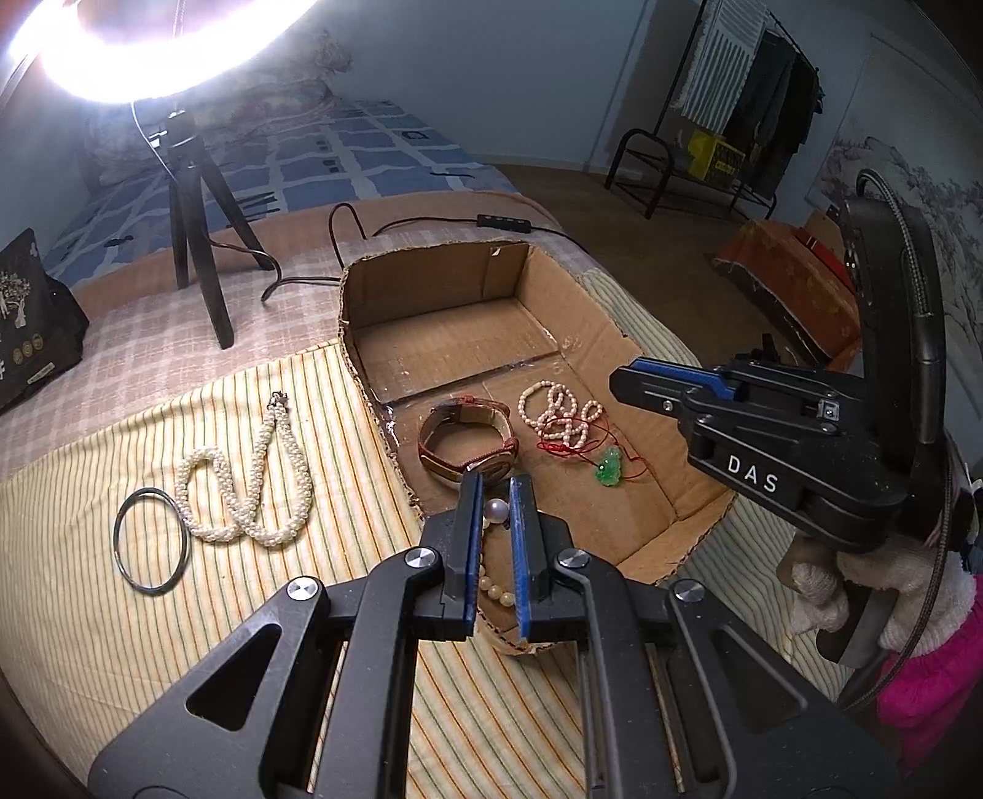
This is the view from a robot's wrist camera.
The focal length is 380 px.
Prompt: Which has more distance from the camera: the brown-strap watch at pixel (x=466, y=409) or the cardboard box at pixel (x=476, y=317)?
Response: The cardboard box

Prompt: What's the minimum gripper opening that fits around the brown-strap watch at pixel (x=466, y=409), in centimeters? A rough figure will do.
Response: 6 cm

